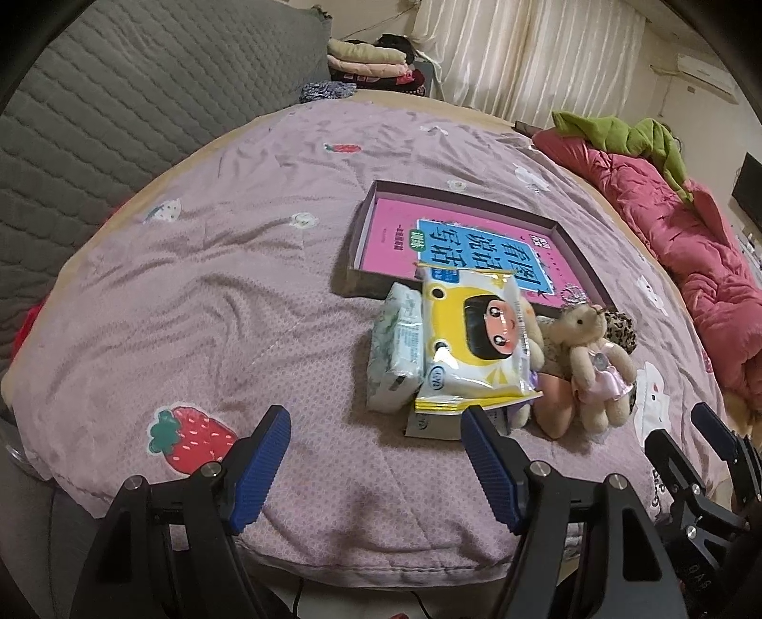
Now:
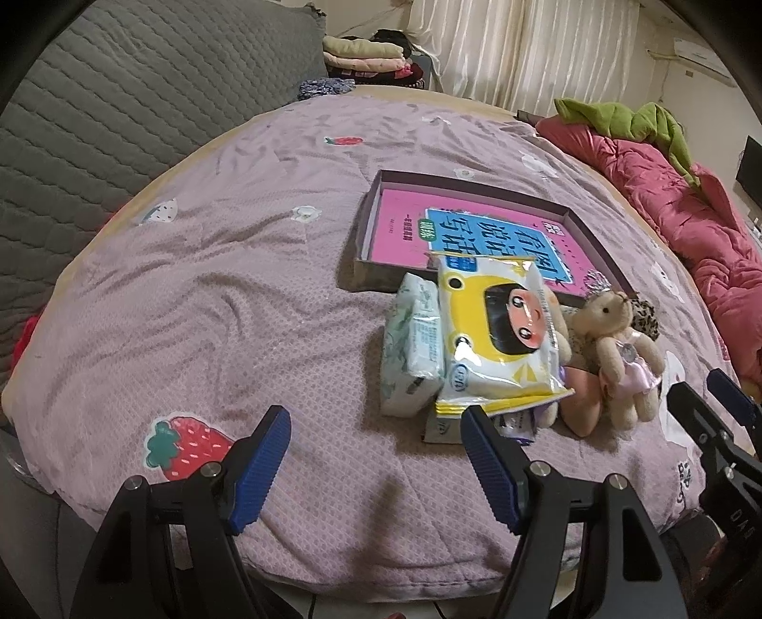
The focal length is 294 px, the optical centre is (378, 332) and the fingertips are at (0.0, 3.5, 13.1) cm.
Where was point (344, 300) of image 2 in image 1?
[337, 304]
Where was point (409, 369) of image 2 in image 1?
[392, 369]
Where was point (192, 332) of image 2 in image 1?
[195, 328]
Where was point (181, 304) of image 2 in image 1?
[185, 302]
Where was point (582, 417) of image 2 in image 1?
[554, 419]
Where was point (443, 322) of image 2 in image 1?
[424, 328]
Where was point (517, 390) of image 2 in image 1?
[490, 391]
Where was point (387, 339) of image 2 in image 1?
[374, 342]
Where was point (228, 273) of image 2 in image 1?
[230, 275]
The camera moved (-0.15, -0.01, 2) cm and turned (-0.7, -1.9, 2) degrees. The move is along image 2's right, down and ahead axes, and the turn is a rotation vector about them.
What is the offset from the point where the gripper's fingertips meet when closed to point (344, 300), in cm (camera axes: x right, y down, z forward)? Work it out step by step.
Match in image 1: (337, 304)
Lens distortion: small
Corrected for the turn = (337, 304) rotated by (0.7, 1.9, -2) degrees = (346, 302)
Shift in x = 346 − 344 = 2 px, too small to triangulate
Depth by eye ≈ 22.1 cm
Right of the camera = (x − centre x) × depth / focal length = (344 − 378) × 22.1 / 294 = -2.6 cm
Down from the camera = (y − centre y) × depth / focal length = (300 − 332) × 22.1 / 294 = -2.4 cm
From the fingertips = (right, down, depth) − fingertips = (-2.6, -2.4, 22.1) − (0.0, 3.5, 13.1) = (-2.6, -5.9, 9.0) cm
Between the fingers? no
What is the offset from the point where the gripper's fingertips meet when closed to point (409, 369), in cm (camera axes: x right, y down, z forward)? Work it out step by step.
Match in image 1: (392, 369)
Lens distortion: small
Corrected for the turn = (392, 369) rotated by (0.7, 1.9, -2) degrees = (403, 365)
Shift in x = 403 − 409 = -6 px, too small to triangulate
Depth by eye ≈ 14.3 cm
Right of the camera = (x − centre x) × depth / focal length = (409 − 378) × 14.3 / 294 = 1.5 cm
Down from the camera = (y − centre y) × depth / focal length = (369 − 332) × 14.3 / 294 = 1.8 cm
From the fingertips = (right, down, depth) − fingertips = (1.5, 1.8, 14.3) − (0.0, 3.5, 13.1) = (1.5, -1.7, 1.2) cm
Between the fingers? no
